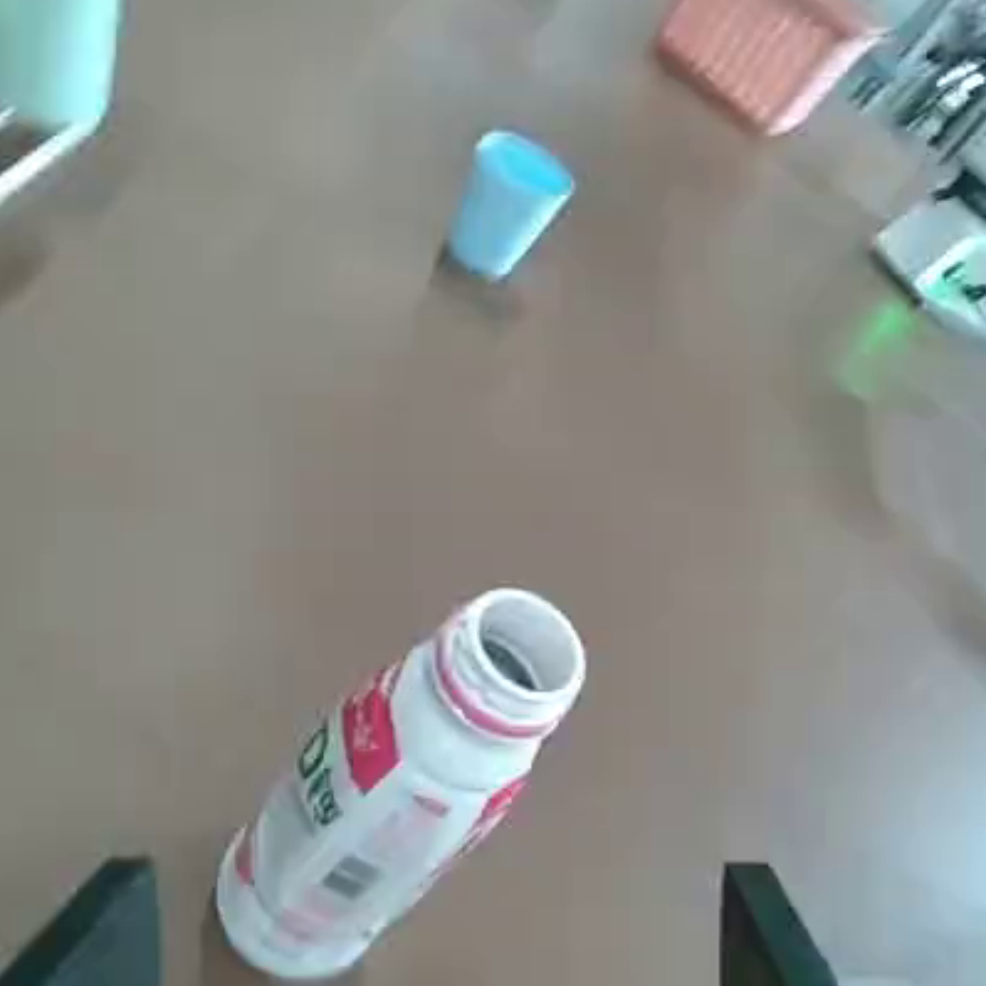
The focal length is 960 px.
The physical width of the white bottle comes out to 5.9 cm.
